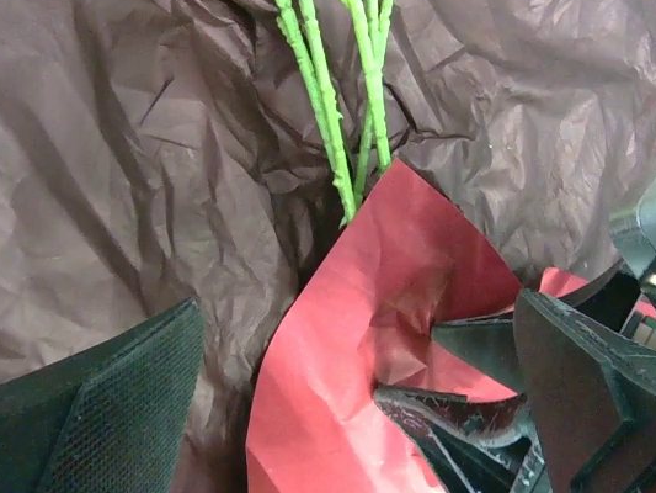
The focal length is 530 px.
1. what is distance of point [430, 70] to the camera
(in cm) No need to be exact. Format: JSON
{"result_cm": 25}
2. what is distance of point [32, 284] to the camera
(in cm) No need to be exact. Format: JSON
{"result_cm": 18}
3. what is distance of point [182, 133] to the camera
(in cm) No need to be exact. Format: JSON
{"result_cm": 20}
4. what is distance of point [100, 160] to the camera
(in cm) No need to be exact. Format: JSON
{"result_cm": 18}
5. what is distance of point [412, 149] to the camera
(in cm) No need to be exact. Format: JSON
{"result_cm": 25}
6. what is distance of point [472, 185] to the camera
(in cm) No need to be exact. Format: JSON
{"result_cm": 27}
